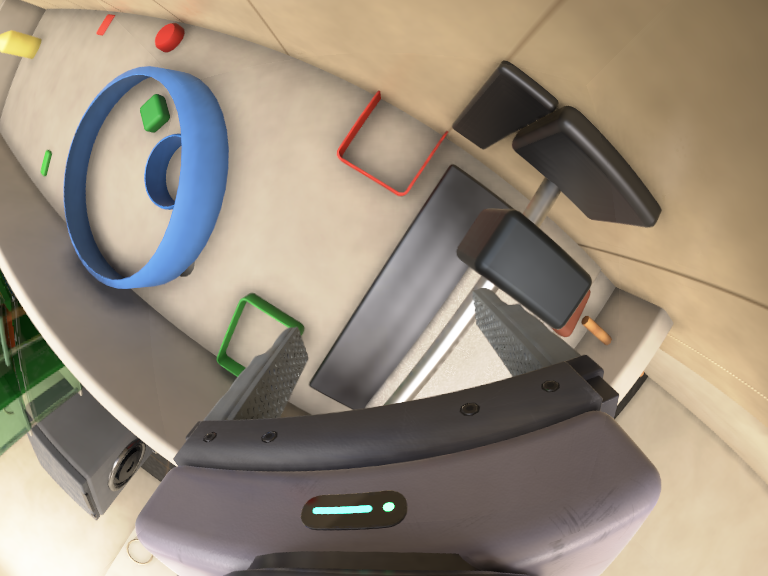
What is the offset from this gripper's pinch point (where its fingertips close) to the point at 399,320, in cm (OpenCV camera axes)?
(1.9, 1.9, 21.5)

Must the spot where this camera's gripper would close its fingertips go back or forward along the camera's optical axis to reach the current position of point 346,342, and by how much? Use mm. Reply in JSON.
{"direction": "forward", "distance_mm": 225}

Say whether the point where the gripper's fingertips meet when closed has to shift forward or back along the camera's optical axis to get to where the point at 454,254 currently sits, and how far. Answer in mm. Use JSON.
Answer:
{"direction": "forward", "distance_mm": 191}

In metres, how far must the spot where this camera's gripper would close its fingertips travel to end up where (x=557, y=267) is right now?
0.121

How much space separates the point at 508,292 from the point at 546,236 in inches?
1.80

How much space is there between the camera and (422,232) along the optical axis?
1.209 ft

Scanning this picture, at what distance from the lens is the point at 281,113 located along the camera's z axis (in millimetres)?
340

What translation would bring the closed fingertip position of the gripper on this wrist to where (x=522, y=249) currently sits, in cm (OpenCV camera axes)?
(8.6, -4.9, -0.8)

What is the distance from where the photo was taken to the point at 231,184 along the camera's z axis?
0.366 metres

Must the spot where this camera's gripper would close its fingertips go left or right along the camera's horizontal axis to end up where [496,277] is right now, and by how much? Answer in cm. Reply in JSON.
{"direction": "right", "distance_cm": 7.0}

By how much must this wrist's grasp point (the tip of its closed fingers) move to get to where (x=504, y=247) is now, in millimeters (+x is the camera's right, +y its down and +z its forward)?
(73, -49, -8)

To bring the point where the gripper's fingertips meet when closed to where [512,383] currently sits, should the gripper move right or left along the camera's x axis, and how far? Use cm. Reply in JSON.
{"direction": "right", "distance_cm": 3.0}

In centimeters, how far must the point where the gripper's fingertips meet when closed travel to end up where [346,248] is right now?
22.4

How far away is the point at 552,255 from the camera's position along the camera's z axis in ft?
0.578

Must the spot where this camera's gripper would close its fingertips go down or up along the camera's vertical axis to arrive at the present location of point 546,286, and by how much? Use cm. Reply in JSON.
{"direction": "up", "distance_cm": 2.5}

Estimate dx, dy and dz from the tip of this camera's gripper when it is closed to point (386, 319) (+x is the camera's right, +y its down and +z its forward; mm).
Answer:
(1, 18, 215)

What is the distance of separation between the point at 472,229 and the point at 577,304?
100 millimetres

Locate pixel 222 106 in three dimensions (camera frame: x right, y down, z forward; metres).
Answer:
(-0.234, -0.263, 0.335)

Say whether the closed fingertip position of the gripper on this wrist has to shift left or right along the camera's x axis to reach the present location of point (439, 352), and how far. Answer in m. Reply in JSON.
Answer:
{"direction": "right", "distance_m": 0.048}

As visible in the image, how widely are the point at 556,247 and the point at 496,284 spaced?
0.049 metres
